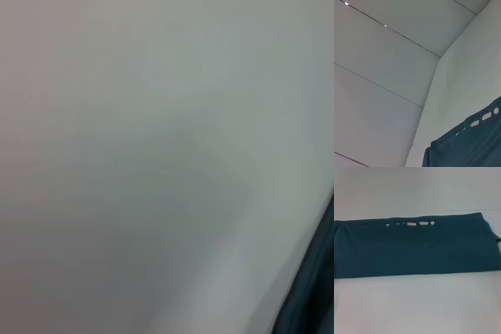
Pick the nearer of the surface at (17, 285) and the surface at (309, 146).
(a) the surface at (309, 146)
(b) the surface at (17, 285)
b

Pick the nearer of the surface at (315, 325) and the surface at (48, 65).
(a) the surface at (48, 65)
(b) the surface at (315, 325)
a

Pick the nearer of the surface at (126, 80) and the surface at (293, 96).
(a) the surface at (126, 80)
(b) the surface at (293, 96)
a

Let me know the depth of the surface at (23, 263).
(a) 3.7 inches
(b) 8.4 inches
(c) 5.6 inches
a

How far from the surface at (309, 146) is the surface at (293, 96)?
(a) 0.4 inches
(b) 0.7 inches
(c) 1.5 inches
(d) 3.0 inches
c

